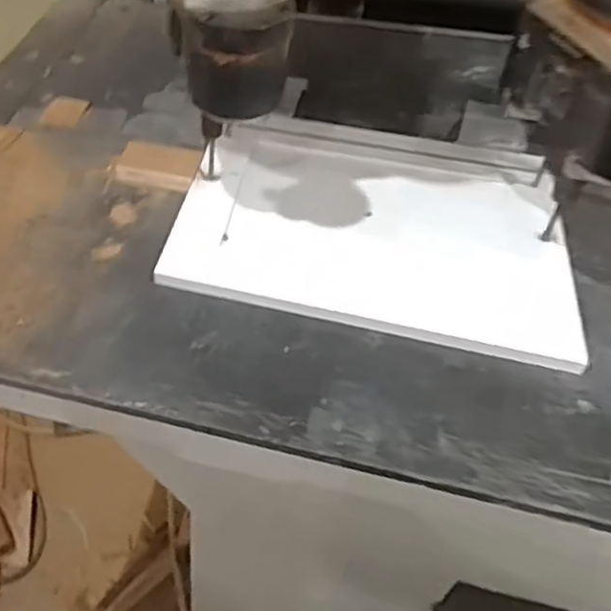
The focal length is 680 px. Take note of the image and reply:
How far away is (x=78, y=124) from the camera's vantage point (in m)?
0.596

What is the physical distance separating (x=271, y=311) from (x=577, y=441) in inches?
7.74

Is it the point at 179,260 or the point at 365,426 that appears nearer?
the point at 365,426

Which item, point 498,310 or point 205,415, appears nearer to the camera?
point 205,415

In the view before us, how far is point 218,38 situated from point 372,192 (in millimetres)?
204

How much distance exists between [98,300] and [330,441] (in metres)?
0.184

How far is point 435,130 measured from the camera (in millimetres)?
643

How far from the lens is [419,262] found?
0.534 metres

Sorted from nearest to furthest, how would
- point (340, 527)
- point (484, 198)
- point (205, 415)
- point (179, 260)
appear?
point (205, 415)
point (179, 260)
point (484, 198)
point (340, 527)

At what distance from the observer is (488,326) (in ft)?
1.666

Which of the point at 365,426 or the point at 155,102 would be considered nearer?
the point at 365,426

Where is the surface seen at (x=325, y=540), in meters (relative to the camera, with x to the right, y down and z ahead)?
(0.009, 0.197, 0.652)

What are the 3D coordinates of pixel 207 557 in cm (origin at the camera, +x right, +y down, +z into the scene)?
(-10.1, 23.4, 69.7)

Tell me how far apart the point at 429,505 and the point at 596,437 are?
0.182 meters

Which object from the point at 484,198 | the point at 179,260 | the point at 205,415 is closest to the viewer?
the point at 205,415

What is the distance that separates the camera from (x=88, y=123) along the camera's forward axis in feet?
1.964

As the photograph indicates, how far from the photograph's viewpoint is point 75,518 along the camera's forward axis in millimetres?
1138

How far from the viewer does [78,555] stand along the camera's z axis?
3.647 feet

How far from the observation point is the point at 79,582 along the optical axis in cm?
109.7

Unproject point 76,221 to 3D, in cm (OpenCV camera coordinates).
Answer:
(-18.5, -6.7, 52.0)

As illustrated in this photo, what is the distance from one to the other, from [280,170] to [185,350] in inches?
7.55

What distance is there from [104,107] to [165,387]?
31.3cm

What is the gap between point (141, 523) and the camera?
1153 millimetres
